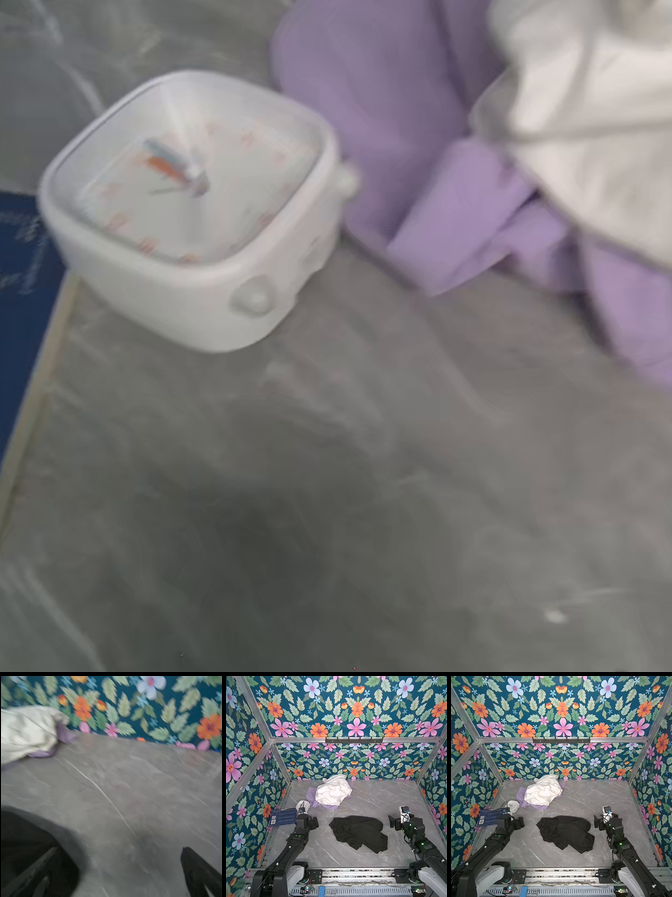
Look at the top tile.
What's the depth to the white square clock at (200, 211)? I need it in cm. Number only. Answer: 20.2
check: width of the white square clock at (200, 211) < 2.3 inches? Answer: nope
